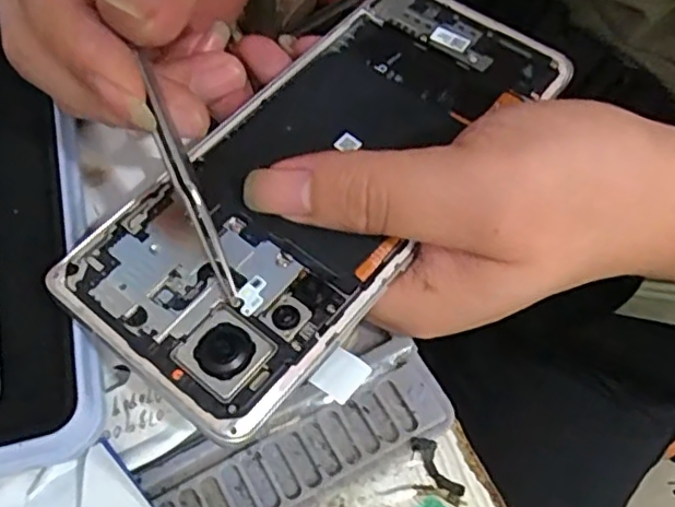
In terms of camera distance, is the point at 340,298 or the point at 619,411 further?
the point at 619,411

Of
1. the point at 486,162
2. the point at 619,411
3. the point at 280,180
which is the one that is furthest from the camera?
the point at 619,411

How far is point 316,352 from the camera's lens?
163 mm

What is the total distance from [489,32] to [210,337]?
0.139 metres

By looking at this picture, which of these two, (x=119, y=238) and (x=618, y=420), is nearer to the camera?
(x=119, y=238)

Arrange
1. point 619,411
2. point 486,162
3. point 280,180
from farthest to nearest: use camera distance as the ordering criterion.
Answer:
point 619,411 → point 280,180 → point 486,162

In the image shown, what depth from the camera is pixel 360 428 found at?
0.186m

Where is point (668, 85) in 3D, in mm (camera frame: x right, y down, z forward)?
(155, -78, 312)

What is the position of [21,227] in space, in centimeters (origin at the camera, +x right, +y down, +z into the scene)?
(-9.9, -0.8, 19.9)

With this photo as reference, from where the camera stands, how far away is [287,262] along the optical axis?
176 mm

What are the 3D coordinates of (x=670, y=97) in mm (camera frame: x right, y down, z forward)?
(156, -73, 314)

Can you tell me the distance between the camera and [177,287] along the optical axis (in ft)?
0.563

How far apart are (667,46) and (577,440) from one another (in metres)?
0.235

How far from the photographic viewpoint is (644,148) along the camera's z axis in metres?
0.167

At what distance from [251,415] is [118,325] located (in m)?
0.043

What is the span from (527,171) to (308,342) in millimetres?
67

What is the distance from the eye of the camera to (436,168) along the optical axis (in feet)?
0.525

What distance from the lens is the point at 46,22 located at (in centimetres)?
16.2

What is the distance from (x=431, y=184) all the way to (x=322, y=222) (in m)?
0.033

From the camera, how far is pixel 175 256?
17.6 centimetres

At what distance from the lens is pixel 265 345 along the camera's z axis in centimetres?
16.2

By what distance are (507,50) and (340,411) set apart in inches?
5.06

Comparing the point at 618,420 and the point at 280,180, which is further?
the point at 618,420
